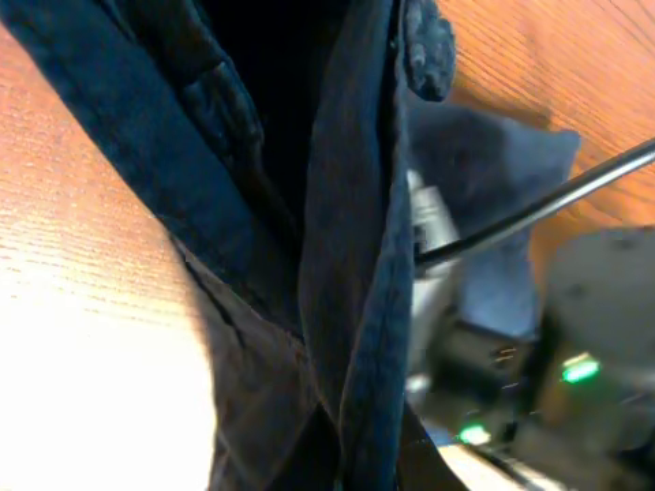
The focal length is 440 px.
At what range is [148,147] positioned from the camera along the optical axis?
219mm

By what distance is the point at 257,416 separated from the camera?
271 mm

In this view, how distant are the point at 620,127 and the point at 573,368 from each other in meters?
0.411

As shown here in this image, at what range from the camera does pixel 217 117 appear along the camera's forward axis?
0.234 metres

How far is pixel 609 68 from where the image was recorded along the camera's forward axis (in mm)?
410

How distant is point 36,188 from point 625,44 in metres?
0.511

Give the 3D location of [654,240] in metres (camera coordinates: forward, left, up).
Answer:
(0.134, -0.105, 0.002)

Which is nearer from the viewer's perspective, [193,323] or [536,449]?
[536,449]

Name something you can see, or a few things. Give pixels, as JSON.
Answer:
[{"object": "shorts", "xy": [347, 273]}]

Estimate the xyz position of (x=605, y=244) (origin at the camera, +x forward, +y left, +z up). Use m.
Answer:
(0.139, -0.092, 0.000)

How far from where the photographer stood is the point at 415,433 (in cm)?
7.0

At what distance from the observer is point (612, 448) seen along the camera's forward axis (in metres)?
0.133

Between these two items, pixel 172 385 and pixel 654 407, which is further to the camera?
pixel 172 385

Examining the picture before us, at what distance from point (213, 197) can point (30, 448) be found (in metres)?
0.171

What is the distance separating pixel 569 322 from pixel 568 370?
0.014 m

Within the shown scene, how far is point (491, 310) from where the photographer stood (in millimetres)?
299

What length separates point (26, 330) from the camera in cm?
24.5

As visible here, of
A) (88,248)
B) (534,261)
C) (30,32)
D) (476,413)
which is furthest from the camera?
(534,261)
